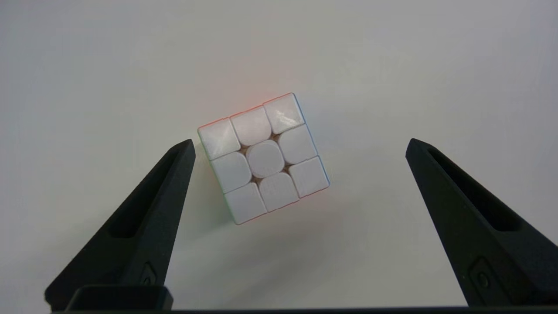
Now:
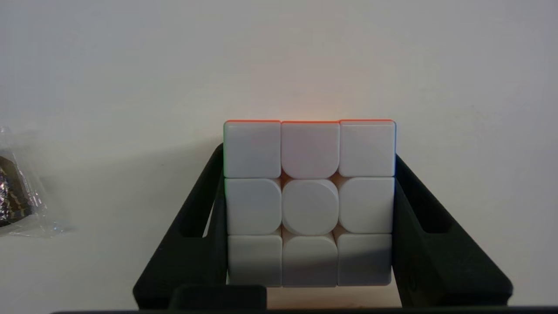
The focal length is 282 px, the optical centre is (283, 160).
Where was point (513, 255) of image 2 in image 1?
out of view
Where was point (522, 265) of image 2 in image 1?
out of view
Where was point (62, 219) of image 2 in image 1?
out of view
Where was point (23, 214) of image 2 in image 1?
out of view
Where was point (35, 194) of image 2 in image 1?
out of view
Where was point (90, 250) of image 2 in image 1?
out of view
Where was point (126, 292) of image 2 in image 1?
out of view
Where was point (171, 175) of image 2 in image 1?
out of view
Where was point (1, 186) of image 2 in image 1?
out of view
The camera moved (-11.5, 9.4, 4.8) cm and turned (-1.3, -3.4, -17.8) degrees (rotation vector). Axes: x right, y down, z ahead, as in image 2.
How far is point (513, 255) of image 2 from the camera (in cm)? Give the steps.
Same point in image 1: out of view, so can't triangulate
Estimated depth ≈ 16.7 cm
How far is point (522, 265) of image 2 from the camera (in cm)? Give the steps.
Same point in image 1: out of view, so can't triangulate
Estimated depth ≈ 16.7 cm
